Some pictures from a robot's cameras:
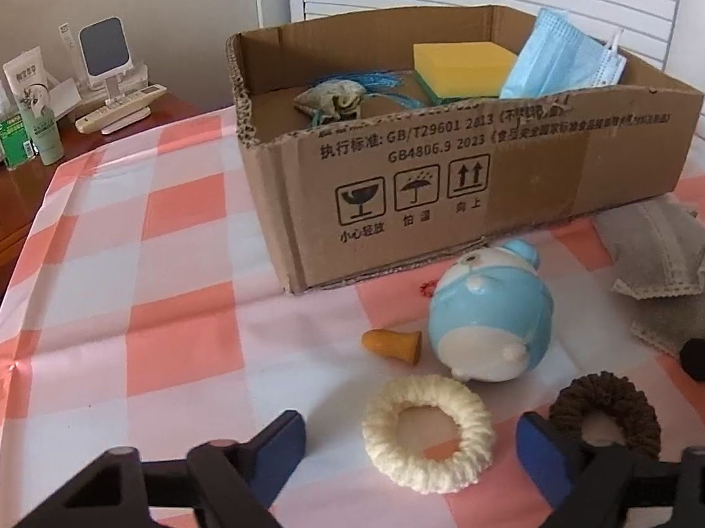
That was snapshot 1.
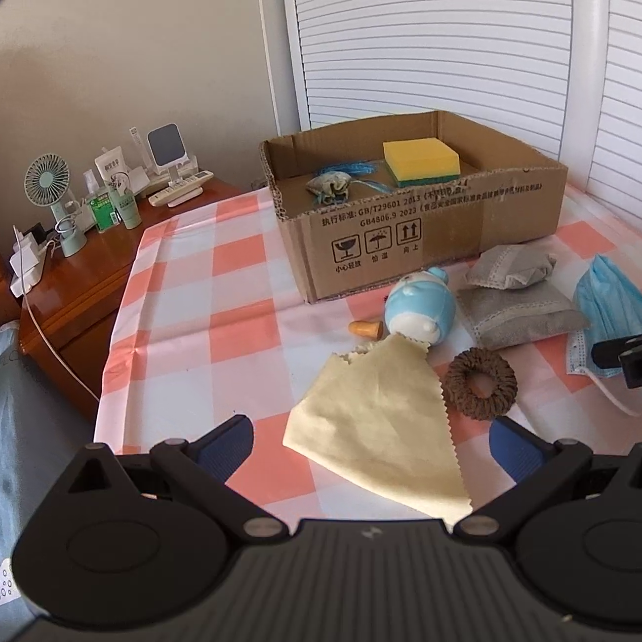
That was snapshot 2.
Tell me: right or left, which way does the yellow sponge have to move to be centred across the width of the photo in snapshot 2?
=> left
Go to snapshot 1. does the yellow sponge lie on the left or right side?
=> right
